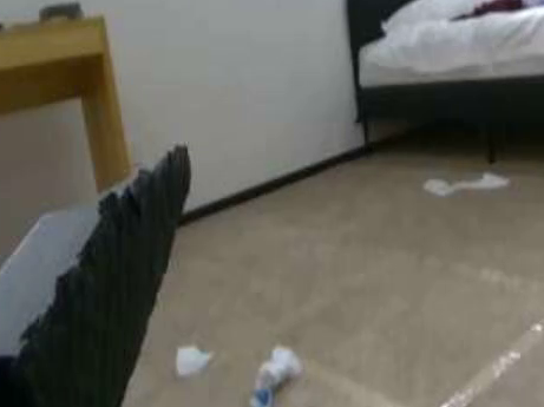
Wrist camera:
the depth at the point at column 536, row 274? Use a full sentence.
Along the camera's viewing axis, the point at column 536, row 274 is 154.8 cm out.
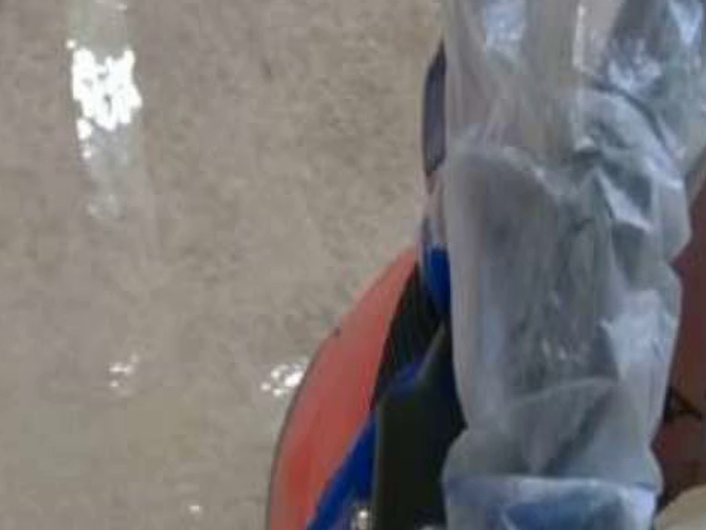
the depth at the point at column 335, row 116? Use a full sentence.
Along the camera's viewing axis, the point at column 335, row 116 is 60.0 cm out.
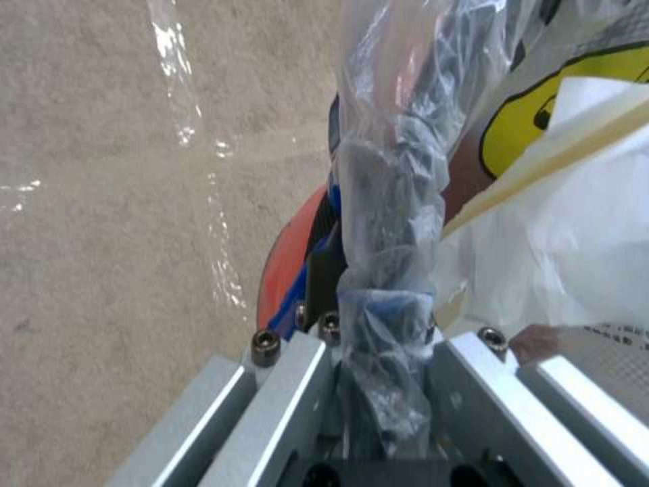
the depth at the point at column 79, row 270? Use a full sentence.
Along the camera's viewing axis, the point at column 79, row 270 is 40.8 cm out.
